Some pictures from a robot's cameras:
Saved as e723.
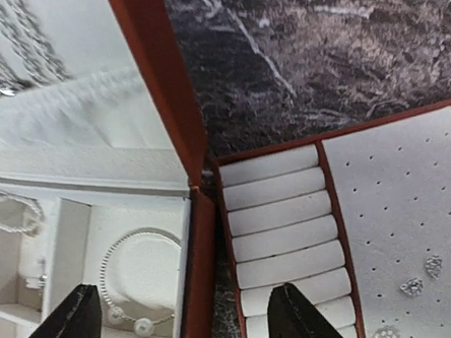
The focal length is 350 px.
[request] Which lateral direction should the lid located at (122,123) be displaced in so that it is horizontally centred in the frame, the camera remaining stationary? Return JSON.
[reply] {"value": "right"}
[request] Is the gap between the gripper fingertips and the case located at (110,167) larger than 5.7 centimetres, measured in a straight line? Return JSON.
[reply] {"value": true}
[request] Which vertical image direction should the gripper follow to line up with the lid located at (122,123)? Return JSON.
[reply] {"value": "up"}
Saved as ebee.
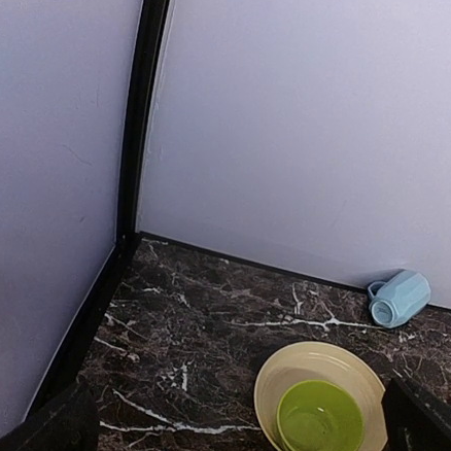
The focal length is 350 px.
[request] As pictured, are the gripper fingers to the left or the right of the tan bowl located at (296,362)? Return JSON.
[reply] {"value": "left"}
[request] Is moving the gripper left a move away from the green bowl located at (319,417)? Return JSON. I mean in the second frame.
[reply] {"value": true}
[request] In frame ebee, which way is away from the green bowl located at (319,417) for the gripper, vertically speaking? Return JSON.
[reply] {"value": "up"}
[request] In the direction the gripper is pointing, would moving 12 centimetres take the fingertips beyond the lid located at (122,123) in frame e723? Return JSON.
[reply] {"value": true}
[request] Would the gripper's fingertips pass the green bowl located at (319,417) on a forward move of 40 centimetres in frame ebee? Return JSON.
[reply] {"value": true}
